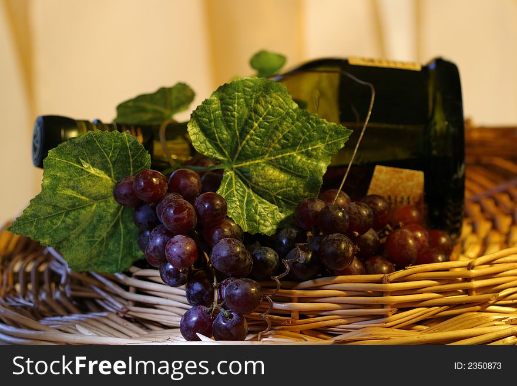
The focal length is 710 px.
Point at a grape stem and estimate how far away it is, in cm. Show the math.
Location: (211, 268)
Endpoints: (194, 230), (225, 315)
Apparent size = √((225 - 194)² + (315 - 230)²) = 90 px
Physical size ≈ 4.7 cm
Depth = focal length · physical size / apparent size = 710 · 4.7 / 90 = 37.1 cm
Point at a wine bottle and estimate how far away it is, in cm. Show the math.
Location: (343, 99)
Endpoints: (38, 120), (464, 131)
Apparent size = √((464 - 38)² + (131 - 120)²) = 426 px
Physical size ≈ 27.5 cm
Depth = focal length · physical size / apparent size = 710 · 27.5 / 426 = 45.8 cm
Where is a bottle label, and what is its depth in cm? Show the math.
Location: (385, 63)
Endpoints: (348, 60), (421, 66)
Apparent size = √((421 - 348)² + (66 - 60)²) = 73 px
Physical size ≈ 4.9 cm
Depth = focal length · physical size / apparent size = 710 · 4.9 / 73 = 47.7 cm
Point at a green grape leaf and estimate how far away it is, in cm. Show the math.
Location: (264, 149)
Endpoints: (224, 84), (296, 205)
Apparent size = √((296 - 224)² + (205 - 84)²) = 141 px
Physical size ≈ 7.8 cm
Depth = focal length · physical size / apparent size = 710 · 7.8 / 141 = 39.3 cm
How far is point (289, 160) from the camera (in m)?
0.398
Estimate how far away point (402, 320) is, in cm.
36.6
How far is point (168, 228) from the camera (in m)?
0.358
